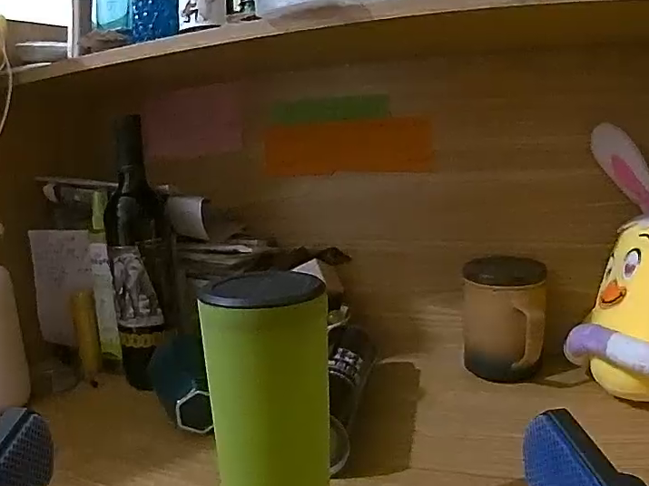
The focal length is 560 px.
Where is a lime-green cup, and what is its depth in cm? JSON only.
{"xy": [262, 325], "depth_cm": 25.6}
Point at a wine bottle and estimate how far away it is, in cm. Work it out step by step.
Pixel: (137, 227)
Edges: (109, 256), (174, 247)
Size in the image = sqrt((174 - 109)^2 + (256 - 247)^2) = 66 px
Real size ≈ 6.9 cm
Depth = focal length * real size / size in the image = 560 * 6.9 / 66 = 58.5 cm
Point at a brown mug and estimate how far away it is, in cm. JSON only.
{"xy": [505, 296], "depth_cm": 51.4}
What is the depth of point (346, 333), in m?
0.567
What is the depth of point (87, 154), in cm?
74.5
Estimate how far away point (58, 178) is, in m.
0.661
